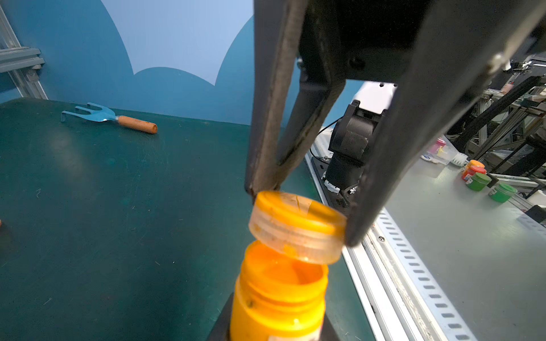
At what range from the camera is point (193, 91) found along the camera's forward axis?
0.516 meters

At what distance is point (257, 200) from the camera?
0.073 meters

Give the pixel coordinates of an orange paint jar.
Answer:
[278, 295]

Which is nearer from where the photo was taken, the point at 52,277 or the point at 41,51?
the point at 52,277

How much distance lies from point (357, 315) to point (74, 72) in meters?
0.744

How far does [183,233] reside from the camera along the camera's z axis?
0.263m

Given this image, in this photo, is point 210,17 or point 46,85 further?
point 46,85

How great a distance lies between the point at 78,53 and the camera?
44.7 cm

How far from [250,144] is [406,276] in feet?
1.044

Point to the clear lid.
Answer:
(295, 227)

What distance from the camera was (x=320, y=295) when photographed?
6.3 cm

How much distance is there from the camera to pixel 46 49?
1.435 ft

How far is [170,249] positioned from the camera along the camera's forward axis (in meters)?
0.243

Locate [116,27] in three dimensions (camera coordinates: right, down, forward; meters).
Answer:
(-0.339, -0.332, 0.426)

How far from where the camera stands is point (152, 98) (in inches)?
20.27

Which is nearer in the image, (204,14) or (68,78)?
(204,14)

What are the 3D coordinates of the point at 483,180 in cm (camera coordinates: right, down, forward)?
(54.8, -1.5, 48.9)

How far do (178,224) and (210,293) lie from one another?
0.105 meters

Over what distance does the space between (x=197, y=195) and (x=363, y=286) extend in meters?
0.278
